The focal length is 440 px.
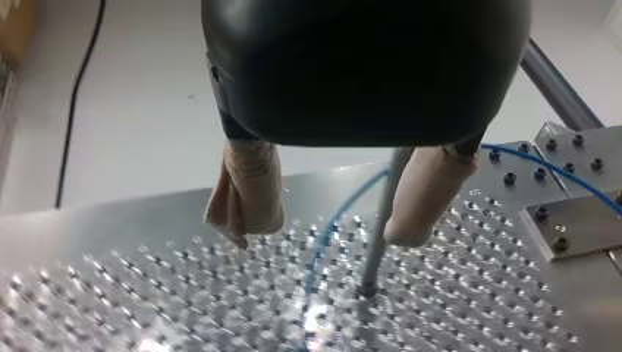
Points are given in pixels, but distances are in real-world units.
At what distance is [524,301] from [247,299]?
206 mm

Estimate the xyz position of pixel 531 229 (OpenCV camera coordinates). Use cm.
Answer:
(17.8, 3.3, 37.0)

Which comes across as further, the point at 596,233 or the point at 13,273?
the point at 596,233

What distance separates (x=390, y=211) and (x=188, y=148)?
0.232m

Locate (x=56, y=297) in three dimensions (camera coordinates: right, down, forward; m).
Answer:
(-0.185, 0.077, 0.319)

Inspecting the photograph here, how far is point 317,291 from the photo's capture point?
0.331m

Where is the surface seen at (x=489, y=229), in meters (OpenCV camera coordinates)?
(0.143, 0.033, 0.370)

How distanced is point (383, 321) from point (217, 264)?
0.130 meters

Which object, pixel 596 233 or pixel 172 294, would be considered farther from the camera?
pixel 596 233

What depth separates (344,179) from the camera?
394 millimetres

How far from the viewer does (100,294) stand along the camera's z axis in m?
0.322

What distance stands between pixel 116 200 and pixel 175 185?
0.048 meters

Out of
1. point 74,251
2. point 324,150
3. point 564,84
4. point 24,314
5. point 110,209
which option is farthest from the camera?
point 564,84

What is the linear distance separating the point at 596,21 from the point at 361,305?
1568mm

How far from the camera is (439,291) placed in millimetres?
336

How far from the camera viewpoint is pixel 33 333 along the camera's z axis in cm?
30.4

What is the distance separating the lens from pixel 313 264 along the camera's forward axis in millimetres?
343

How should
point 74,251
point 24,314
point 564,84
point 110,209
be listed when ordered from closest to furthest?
1. point 24,314
2. point 74,251
3. point 110,209
4. point 564,84

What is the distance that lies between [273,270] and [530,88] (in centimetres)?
41.1

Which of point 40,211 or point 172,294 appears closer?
point 172,294

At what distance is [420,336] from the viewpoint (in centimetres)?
31.4

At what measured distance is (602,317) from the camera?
328mm

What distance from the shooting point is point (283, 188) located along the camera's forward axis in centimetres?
38.5
